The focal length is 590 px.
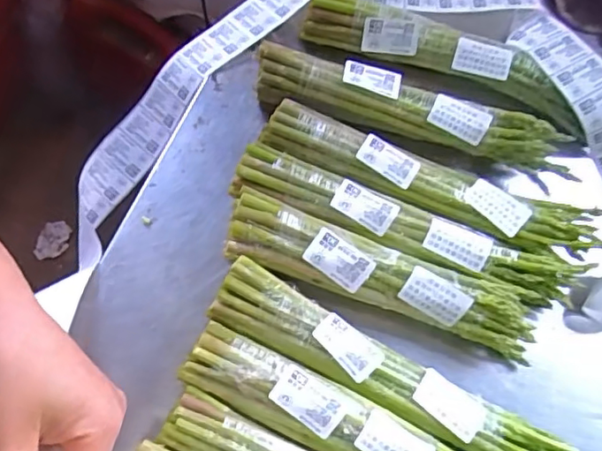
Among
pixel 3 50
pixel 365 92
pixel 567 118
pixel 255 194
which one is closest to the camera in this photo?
pixel 255 194

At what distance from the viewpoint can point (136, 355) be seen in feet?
1.496

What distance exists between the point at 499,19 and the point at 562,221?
0.208 metres

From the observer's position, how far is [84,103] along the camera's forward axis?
1.382 metres

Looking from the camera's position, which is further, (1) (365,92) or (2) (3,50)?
(2) (3,50)

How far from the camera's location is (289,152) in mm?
496

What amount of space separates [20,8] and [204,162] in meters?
0.970

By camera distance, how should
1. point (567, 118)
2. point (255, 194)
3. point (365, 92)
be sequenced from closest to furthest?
point (255, 194), point (365, 92), point (567, 118)

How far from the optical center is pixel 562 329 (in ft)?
1.667

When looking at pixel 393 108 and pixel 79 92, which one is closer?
pixel 393 108

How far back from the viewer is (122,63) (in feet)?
4.042

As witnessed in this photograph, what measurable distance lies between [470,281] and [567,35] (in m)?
0.265

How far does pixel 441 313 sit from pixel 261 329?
14.0 centimetres

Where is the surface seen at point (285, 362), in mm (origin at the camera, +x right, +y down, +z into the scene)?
(-12, 98, 423)

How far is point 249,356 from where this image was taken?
0.420m

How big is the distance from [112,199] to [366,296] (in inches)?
11.01

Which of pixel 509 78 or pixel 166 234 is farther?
pixel 509 78

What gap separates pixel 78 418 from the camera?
0.270 metres

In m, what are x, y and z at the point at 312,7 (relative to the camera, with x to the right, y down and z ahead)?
(0.010, -0.204, 0.553)

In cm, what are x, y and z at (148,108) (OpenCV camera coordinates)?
(-15.8, -12.0, 59.4)

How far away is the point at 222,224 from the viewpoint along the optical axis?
0.498 m

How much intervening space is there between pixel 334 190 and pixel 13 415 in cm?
29.5

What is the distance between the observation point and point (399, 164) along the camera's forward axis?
19.54 inches
